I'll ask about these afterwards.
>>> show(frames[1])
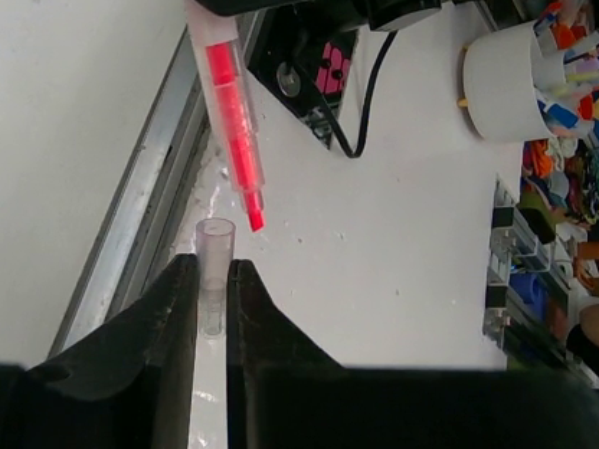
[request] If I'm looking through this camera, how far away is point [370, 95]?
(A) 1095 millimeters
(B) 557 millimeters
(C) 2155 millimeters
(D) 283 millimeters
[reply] B
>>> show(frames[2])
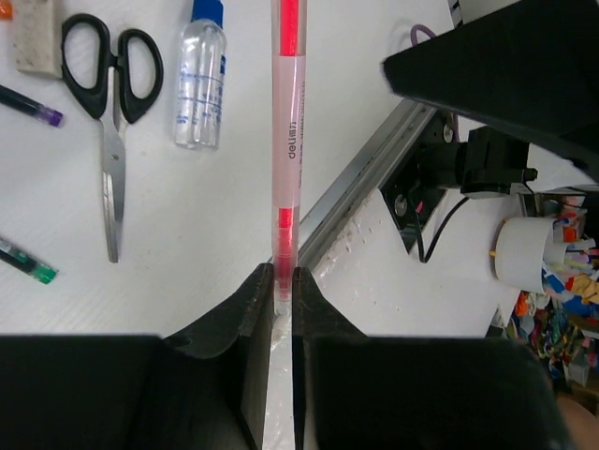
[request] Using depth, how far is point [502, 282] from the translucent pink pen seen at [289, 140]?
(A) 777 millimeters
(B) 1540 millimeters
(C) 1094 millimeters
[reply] A
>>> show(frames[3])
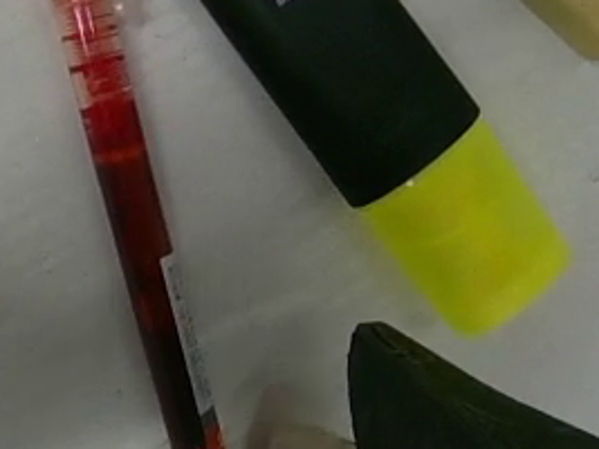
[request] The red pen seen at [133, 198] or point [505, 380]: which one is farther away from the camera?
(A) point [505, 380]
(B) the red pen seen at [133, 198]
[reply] A
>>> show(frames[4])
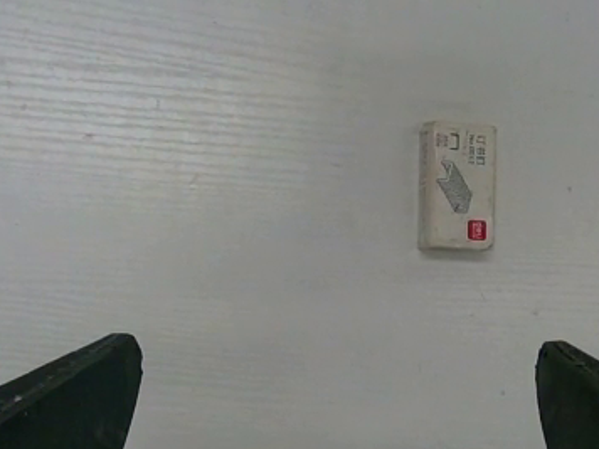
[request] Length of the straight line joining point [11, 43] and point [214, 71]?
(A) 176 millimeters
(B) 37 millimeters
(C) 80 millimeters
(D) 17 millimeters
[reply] C
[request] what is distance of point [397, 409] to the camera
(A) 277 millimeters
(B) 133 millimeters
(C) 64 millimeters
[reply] A
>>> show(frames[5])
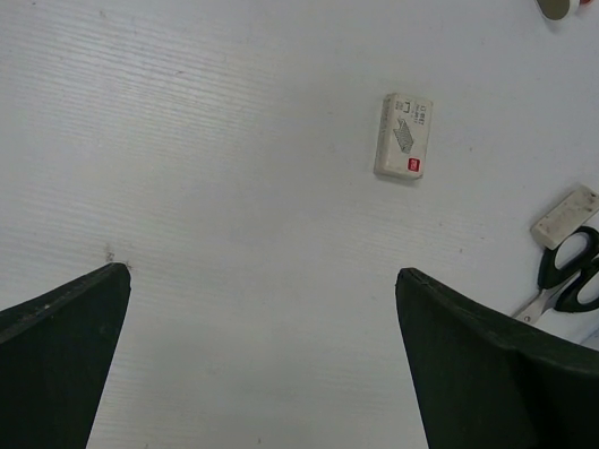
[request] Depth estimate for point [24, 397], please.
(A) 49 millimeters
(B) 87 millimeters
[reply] B
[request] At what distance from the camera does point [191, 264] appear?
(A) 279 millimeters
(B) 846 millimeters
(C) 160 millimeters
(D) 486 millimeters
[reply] A
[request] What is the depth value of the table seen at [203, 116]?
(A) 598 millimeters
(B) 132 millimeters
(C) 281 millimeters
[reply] C
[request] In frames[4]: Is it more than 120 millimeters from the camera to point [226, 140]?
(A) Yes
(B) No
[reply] A
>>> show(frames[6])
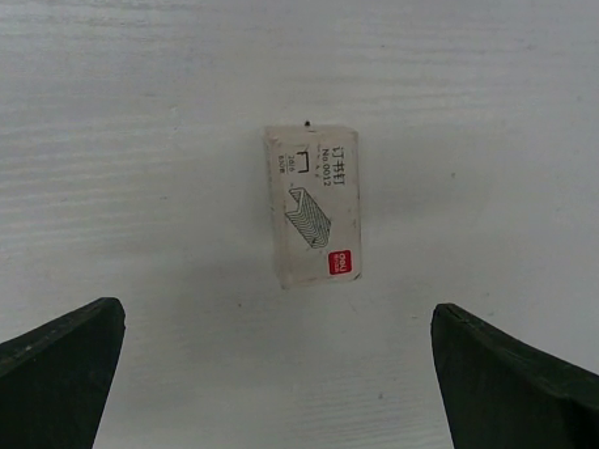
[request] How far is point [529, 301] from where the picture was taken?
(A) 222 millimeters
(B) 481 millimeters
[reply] A
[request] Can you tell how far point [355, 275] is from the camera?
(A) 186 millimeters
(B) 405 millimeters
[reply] A
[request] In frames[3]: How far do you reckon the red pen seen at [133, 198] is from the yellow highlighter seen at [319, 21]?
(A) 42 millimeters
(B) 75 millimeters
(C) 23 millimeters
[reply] A
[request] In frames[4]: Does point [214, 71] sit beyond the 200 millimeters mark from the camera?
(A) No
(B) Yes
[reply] B
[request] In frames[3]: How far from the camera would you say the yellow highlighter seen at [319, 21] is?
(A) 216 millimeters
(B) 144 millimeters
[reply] B
